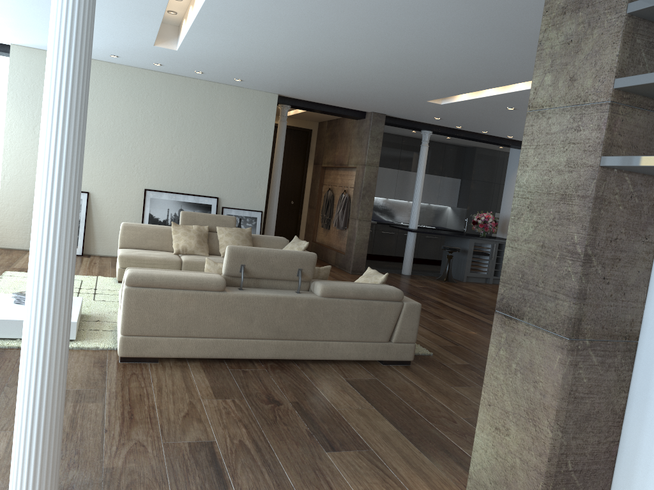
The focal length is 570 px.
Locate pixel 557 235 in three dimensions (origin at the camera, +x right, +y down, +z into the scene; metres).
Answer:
(1.03, -0.04, 2.52)

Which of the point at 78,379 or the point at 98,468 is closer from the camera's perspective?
the point at 98,468

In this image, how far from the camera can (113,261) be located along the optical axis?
8.65 meters

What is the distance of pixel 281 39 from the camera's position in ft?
19.5

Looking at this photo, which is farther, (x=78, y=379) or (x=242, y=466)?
(x=78, y=379)

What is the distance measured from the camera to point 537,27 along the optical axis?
14.9ft

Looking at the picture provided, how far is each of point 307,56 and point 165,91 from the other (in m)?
3.37

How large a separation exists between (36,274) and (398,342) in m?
3.46

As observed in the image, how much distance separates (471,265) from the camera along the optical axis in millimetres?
11521

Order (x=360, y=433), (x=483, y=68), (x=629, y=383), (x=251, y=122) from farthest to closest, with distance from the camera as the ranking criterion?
(x=251, y=122), (x=483, y=68), (x=360, y=433), (x=629, y=383)

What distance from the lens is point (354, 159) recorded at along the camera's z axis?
10.8 meters

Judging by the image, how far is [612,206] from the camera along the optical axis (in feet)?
7.85

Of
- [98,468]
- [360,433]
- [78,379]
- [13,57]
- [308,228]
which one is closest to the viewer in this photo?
[98,468]

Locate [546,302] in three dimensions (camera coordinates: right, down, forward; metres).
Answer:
(0.99, 0.26, 2.55)

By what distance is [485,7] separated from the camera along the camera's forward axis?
423 centimetres

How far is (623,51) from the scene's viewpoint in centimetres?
230

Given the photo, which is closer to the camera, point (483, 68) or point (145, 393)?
point (145, 393)

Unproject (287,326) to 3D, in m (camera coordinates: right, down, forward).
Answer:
(-0.33, 0.68, 4.71)

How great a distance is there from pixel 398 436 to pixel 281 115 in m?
7.54

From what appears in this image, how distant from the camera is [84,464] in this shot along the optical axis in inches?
110

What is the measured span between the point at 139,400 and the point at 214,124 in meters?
6.44

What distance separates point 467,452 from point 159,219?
6854 millimetres

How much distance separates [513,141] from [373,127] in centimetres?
333
